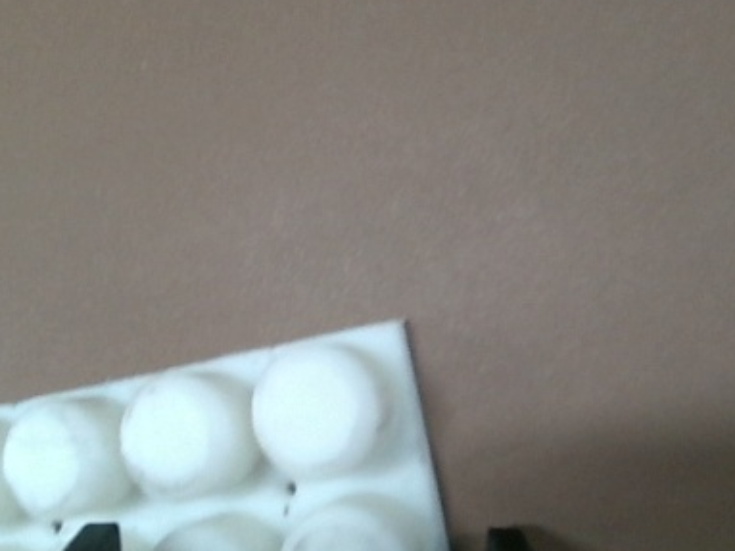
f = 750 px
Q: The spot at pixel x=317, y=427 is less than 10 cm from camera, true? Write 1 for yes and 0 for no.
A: 0
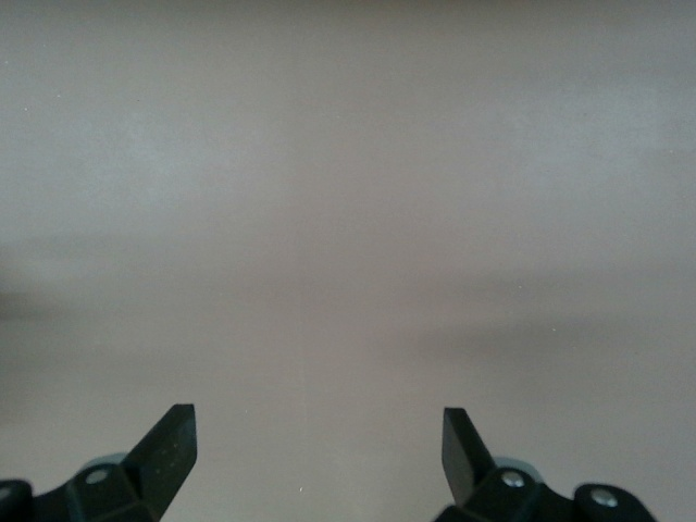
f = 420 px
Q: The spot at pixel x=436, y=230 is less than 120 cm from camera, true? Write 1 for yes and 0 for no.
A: 1
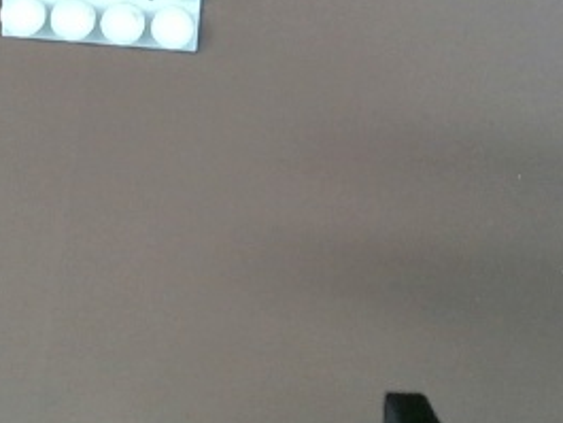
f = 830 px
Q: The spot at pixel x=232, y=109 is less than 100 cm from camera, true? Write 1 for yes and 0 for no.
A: 1
